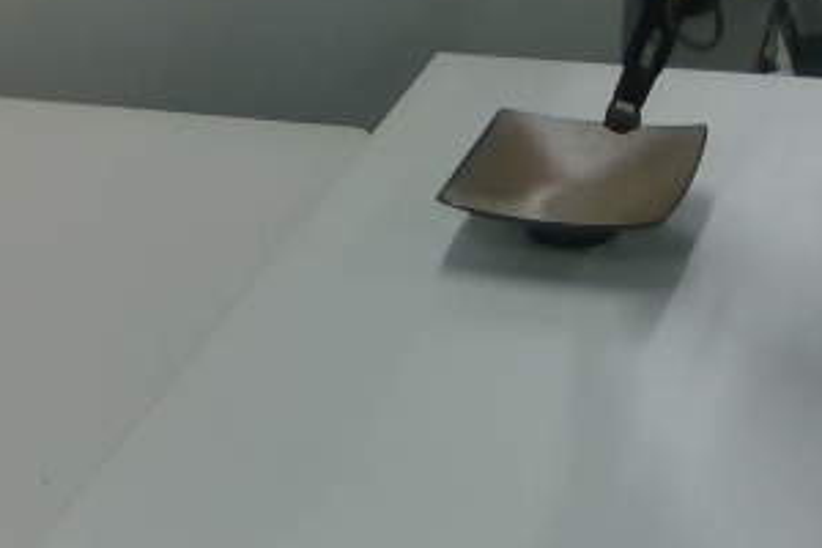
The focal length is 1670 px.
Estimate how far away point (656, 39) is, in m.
1.36
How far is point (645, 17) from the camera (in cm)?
137.4
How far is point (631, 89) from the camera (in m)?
1.40
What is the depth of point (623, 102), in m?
1.42
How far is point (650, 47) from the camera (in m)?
1.35
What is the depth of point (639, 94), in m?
1.40
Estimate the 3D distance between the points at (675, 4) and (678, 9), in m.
0.006
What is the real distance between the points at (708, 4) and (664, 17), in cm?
3.6
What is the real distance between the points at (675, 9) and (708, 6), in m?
0.03
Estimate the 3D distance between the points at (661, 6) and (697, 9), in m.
0.03
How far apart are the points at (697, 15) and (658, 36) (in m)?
0.03
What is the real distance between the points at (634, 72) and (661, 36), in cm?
3.5
